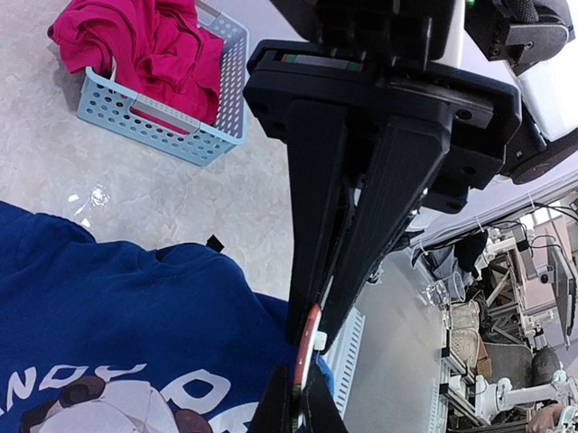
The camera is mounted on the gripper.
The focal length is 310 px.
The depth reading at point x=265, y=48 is 10 cm.
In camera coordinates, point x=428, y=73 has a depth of 9 cm.
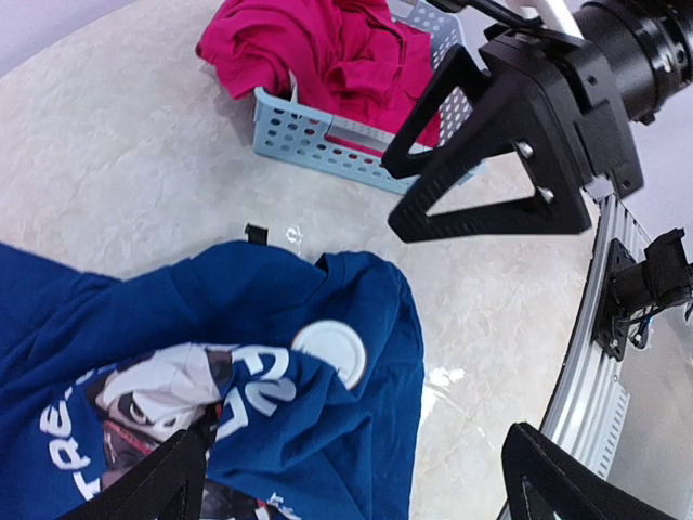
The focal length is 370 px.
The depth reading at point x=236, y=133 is 34 cm.
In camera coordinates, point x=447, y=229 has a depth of 15 cm.
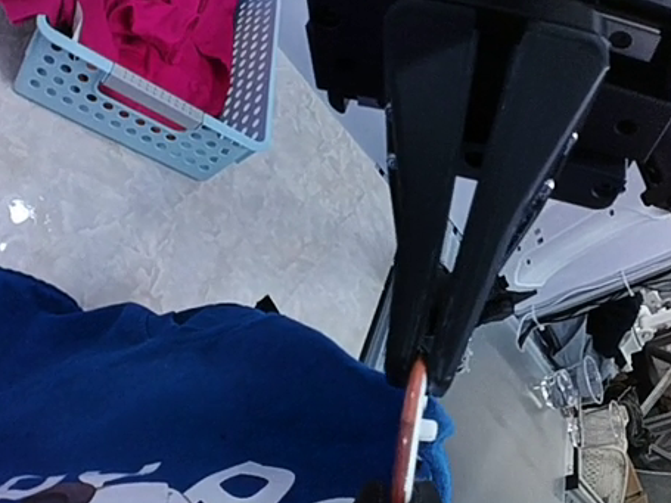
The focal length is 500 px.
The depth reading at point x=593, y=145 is 13 cm.
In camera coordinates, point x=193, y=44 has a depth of 49 cm.
